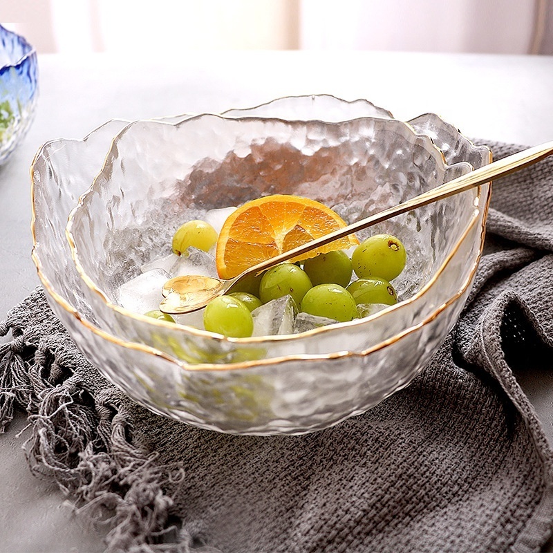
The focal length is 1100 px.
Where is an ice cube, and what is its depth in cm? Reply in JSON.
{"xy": [143, 291], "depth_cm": 54.9}
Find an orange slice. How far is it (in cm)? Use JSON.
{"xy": [274, 231], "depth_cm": 56.1}
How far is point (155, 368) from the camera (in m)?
0.436
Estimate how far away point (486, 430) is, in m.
0.496
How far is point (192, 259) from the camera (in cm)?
56.8
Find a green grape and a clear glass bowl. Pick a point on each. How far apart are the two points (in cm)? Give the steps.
Green grape: pixel (330, 303), depth: about 50.3 cm
Clear glass bowl: pixel (246, 380), depth: about 42.8 cm
Offset in the image plane: about 4.6 cm
Depth offset = 50.3 - 42.8 = 7.5 cm
Distance = sqrt(offset in the image plane^2 + depth offset^2) = sqrt(4.6^2 + 7.5^2) = 8.8 cm
